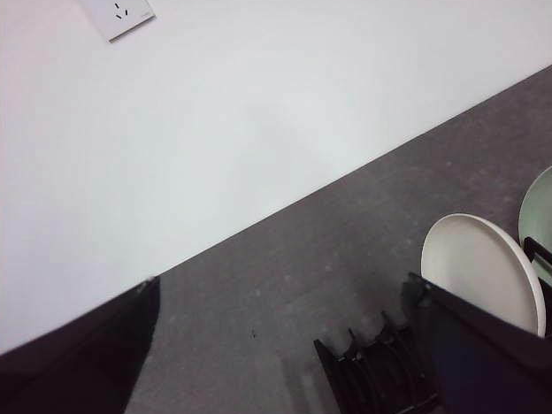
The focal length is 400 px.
Along the optical axis, what's the offset from the pale green plate located at <540, 215> to pixel <367, 150>, in centimetres?
37.5cm.
What's the depth of pixel <184, 299> in this frame, in centimetres?
85.9cm.
Let me know the depth of pixel <516, 380>. Answer in centimetres.
7.9cm.
i need the depth for pixel <431, 183>
Answer in centimetres.
81.4cm.
Depth difference? pixel <72, 138> vs. pixel <400, 382>. Answer in centimetres.
23.6cm.
Tell me how far it is between pixel <516, 380> and the pale green plate located at <540, 215>. Answer in centimetres.
58.0cm.
What's the range from the camera to pixel <315, 26>, in centimetres?
77.6cm.
